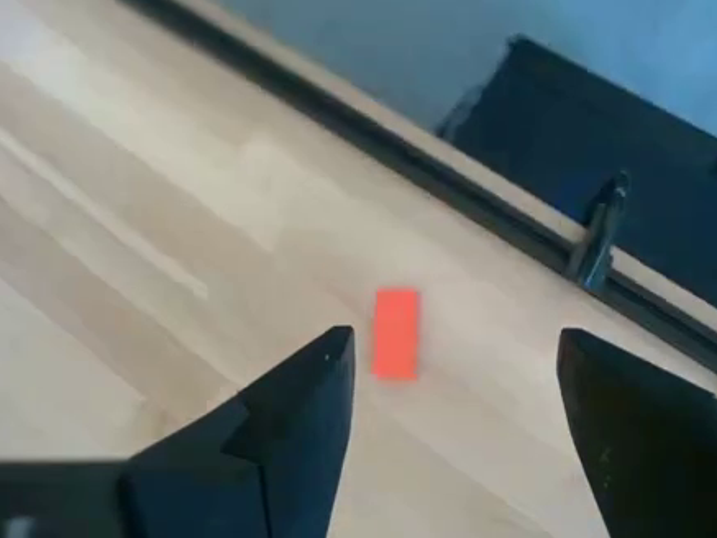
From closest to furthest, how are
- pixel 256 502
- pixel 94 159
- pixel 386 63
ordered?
1. pixel 256 502
2. pixel 94 159
3. pixel 386 63

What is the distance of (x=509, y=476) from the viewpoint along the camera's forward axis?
0.35 metres

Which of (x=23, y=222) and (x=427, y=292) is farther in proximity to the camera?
(x=23, y=222)

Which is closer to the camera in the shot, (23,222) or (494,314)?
(494,314)

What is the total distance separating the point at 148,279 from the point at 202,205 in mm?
71

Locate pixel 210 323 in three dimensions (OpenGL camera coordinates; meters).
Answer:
(-0.110, -0.041, -0.413)

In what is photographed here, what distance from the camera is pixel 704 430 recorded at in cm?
6.0

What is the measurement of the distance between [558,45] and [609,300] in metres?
1.02

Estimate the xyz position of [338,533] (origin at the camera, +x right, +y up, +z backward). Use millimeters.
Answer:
(-13, -183, -373)

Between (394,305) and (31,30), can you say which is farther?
(31,30)

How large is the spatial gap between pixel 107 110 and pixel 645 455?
0.48 metres

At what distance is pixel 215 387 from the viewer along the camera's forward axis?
0.41 metres

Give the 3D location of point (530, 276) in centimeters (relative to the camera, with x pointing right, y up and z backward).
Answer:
(12.0, -0.5, -36.4)

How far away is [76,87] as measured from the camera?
18.20 inches

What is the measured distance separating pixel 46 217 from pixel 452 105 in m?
0.94

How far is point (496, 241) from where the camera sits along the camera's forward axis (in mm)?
372

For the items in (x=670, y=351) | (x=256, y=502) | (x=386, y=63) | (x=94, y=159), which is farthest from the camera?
(x=386, y=63)

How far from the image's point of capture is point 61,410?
43.0cm

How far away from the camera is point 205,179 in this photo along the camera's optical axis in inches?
16.84

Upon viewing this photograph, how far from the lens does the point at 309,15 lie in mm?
1313

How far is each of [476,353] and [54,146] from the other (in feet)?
1.25

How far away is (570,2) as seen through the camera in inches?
46.26

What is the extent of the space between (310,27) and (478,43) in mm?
409
